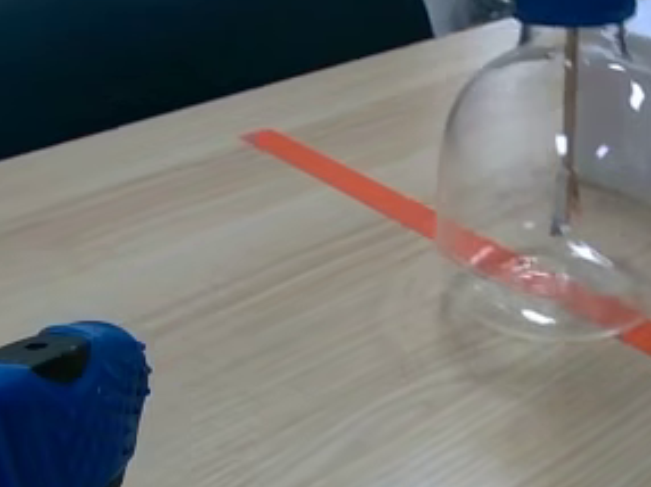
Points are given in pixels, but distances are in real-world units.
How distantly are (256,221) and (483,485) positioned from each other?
203 millimetres

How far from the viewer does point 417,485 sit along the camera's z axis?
0.264 metres

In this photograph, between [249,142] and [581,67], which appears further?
[249,142]

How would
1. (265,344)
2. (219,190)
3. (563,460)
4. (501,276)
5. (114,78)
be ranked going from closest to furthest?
(563,460) < (501,276) < (265,344) < (219,190) < (114,78)

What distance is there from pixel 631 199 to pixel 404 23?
1.384 feet

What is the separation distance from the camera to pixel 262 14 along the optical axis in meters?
0.650

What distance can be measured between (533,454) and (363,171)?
22.9 centimetres

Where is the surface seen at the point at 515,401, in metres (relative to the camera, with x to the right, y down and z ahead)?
(0.064, 0.053, 0.296)

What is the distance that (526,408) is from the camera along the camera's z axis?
0.292 m

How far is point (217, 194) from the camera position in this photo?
0.460 metres

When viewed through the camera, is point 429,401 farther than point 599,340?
No

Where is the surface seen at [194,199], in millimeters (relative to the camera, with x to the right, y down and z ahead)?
(-63, -21, 457)

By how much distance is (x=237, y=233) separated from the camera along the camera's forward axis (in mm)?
421

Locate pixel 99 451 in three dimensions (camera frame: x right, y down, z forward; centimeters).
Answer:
(-2.6, 2.4, 10.4)

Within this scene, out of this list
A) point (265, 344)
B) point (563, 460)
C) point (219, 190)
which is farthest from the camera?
point (219, 190)

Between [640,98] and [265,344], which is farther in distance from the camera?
[265,344]

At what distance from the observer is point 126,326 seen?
357 millimetres

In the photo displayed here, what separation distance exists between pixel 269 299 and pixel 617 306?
138 mm

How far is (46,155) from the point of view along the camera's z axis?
520 millimetres

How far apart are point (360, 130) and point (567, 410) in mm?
270

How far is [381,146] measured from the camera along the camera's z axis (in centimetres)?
50.1

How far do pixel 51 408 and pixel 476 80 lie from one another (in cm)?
25.1

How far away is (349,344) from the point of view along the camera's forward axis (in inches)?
13.15
